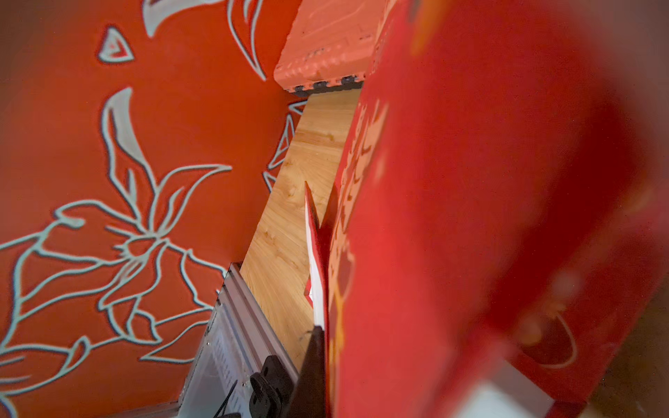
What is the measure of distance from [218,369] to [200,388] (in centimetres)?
7.4

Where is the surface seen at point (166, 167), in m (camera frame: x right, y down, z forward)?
(-0.258, -0.055, 0.374)

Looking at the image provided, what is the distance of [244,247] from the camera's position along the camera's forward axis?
0.487 m

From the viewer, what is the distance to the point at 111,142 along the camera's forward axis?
329 millimetres

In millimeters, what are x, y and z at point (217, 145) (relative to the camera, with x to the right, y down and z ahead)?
(-193, -96, 413)

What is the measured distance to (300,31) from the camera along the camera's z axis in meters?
0.396

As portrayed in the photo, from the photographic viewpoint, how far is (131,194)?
1.171 feet

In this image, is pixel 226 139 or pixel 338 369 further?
pixel 226 139

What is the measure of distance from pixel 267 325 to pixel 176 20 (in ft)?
1.413

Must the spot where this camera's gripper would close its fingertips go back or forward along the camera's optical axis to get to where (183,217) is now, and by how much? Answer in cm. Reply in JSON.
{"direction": "forward", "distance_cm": 31.1}

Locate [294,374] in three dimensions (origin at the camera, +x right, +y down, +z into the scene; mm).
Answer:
(-37, 180, 263)

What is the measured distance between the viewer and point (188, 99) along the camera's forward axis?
0.371 meters

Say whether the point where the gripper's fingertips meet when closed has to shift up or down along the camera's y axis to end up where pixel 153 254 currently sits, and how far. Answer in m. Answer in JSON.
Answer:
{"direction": "down", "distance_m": 0.028}

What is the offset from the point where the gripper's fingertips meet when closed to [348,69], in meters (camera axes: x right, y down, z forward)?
(0.026, -0.206, 0.195)

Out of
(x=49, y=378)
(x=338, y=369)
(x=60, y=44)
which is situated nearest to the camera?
(x=338, y=369)

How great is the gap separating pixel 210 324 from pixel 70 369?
0.197 meters

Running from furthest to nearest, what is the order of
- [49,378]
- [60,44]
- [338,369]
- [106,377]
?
[106,377]
[49,378]
[60,44]
[338,369]

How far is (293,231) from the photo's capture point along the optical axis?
34.9 cm

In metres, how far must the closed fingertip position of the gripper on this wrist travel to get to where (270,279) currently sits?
0.284

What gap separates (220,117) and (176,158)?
95 millimetres

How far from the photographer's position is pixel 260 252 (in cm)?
40.4

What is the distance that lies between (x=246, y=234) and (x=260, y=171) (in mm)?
125

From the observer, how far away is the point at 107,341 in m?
0.383

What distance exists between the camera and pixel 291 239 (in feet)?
1.141

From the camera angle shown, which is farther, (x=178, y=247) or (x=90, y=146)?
(x=178, y=247)

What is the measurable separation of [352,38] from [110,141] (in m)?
0.353
